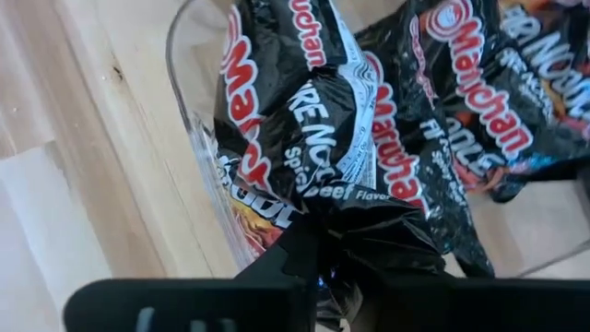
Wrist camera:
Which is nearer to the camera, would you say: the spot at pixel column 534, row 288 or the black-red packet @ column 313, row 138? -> the spot at pixel column 534, row 288
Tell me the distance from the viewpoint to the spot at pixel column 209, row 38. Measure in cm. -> approx. 22.1 cm
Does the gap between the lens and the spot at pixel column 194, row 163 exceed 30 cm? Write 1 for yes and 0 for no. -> 0
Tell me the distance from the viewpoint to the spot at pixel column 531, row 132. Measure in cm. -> approx. 15.2 cm
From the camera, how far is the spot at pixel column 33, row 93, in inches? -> approx. 8.2 in
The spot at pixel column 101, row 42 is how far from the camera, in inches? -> approx. 8.4 in
